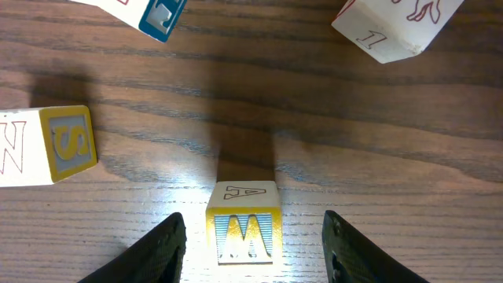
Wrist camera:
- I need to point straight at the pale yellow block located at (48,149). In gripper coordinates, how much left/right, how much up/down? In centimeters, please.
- 7.7 centimeters to the left, 2.8 centimeters up.
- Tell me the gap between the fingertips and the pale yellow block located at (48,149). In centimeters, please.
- ~8.3 centimeters.
